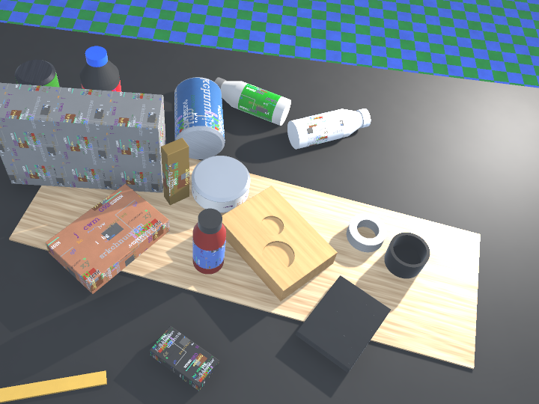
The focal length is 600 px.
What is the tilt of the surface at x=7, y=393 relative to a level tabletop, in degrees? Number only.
0
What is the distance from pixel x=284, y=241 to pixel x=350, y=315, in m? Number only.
0.132
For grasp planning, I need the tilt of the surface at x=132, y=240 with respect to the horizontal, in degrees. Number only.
0
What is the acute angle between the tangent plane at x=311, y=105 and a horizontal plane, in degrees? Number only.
0
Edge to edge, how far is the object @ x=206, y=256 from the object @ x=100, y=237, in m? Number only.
0.051
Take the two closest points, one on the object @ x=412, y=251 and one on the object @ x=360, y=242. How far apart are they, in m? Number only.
0.010
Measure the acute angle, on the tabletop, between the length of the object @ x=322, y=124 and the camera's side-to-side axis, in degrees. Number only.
22
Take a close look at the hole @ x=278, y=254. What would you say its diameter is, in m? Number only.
0.044
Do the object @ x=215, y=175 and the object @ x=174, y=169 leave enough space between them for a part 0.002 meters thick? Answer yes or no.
Yes.
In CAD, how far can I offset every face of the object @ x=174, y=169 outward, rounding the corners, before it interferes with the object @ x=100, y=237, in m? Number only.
0.030
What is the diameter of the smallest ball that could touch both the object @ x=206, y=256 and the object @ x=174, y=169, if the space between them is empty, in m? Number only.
0.085
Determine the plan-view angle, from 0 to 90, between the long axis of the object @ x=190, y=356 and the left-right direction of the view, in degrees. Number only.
34
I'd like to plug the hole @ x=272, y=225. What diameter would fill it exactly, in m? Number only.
0.033
